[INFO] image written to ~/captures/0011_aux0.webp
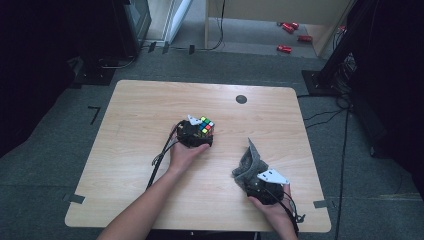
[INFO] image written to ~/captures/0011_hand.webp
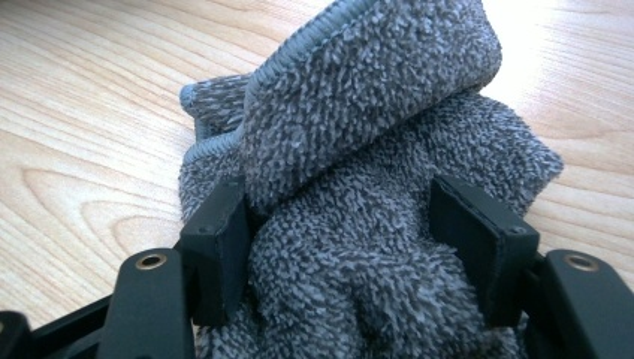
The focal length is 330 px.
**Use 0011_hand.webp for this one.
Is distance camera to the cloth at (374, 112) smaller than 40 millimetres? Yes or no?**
no

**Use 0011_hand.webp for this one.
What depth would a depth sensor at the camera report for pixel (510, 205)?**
89 millimetres

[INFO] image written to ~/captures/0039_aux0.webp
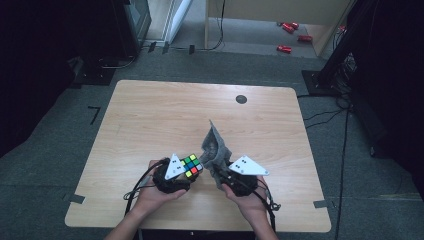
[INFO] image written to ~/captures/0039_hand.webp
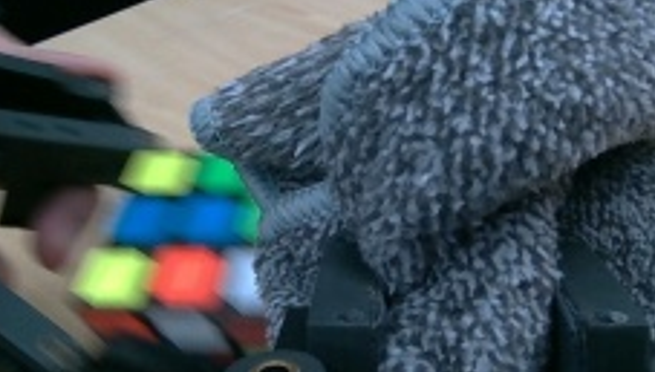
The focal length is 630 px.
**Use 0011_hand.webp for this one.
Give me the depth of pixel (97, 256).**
106 millimetres

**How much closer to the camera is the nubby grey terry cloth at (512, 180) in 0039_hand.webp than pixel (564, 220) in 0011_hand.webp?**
41 millimetres

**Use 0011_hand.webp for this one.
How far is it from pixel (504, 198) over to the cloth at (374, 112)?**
45 millimetres

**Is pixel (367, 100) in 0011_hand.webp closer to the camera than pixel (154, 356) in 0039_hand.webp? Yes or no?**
yes

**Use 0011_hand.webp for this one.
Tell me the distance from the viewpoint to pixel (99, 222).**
113 millimetres

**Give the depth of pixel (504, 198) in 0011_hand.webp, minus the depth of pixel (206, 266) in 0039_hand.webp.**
-70 millimetres

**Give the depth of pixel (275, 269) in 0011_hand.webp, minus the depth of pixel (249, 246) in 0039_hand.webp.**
-91 millimetres

